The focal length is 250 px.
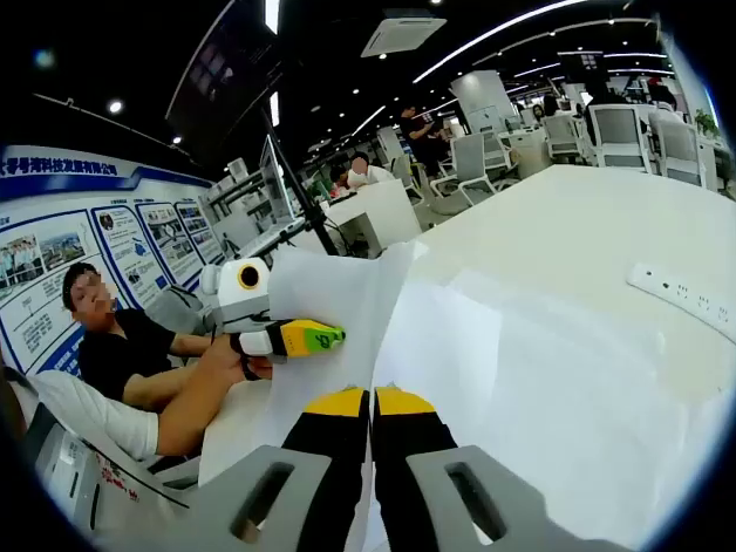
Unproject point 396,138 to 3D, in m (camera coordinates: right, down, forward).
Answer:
(0.647, -3.103, 4.947)

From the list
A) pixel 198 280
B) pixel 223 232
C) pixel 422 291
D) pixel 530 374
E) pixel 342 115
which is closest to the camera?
pixel 530 374

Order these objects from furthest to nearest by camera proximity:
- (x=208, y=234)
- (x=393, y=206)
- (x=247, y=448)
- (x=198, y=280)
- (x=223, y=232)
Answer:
(x=223, y=232)
(x=208, y=234)
(x=198, y=280)
(x=393, y=206)
(x=247, y=448)

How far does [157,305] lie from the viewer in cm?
138.2

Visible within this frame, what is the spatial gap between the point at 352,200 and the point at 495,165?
202.2cm

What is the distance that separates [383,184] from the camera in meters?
1.96

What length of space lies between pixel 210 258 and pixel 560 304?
398.3 centimetres

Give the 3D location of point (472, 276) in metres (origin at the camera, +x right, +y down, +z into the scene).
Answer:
(0.152, 0.000, 0.337)

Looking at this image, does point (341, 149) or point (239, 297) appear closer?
point (239, 297)

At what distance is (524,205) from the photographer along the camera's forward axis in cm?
46.6

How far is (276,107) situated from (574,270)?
466.4cm

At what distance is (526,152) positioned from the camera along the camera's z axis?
2.45 meters

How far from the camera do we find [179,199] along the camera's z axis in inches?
109.38

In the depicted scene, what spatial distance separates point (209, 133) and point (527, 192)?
3.314 feet

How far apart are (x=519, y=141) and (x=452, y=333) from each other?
339.4cm

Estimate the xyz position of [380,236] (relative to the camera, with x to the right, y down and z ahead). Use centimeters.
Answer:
(10.3, -33.5, 205.8)

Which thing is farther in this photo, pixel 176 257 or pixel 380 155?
pixel 380 155

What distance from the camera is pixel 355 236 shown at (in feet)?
7.17

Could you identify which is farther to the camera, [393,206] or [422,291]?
[393,206]

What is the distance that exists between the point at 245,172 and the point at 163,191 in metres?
1.99

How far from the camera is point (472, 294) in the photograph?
0.30 meters

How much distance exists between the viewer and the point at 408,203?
2038 millimetres

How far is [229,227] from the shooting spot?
3903 mm
